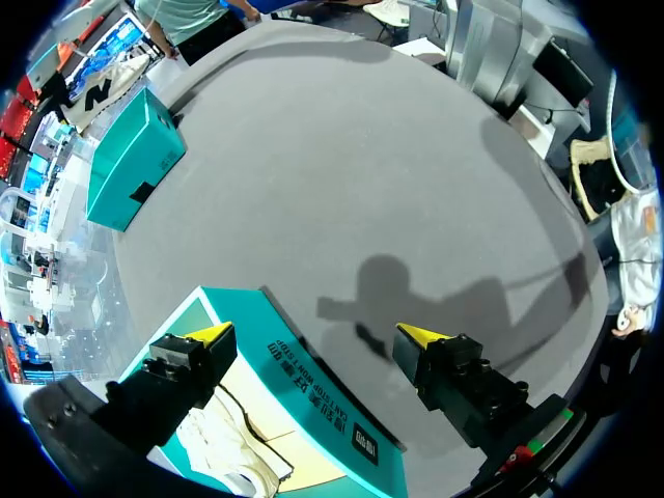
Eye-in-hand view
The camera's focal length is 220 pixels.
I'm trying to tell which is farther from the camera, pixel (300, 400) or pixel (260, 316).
pixel (260, 316)
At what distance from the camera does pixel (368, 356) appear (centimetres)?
27.8 centimetres
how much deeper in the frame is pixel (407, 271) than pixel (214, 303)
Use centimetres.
10.5 centimetres
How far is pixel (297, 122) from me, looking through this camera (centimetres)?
37.6 centimetres
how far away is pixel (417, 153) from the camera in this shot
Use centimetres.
32.4 centimetres
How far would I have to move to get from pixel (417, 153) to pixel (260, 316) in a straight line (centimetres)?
34.8 centimetres
